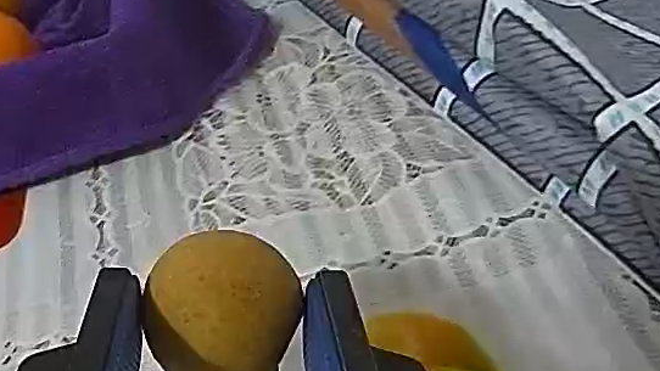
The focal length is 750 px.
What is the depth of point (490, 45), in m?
0.17
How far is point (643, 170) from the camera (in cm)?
13.8
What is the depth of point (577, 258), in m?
0.16
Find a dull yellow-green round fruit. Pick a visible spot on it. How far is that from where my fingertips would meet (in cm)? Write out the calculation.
Where the fingertips would meet: at (230, 309), depth ≈ 12.9 cm
Dull yellow-green round fruit: at (224, 297), depth ≈ 11.3 cm
Forward = object depth − fingertip depth = 11.3 − 12.9 = -1.6 cm
Right of the fingertips ≈ -0.1 cm
Down from the fingertips ≈ -0.7 cm
Total distance = √(forward² + right² + down²) = √((-1.6)² + (-0.1)² + (-0.7)²) = 1.7 cm
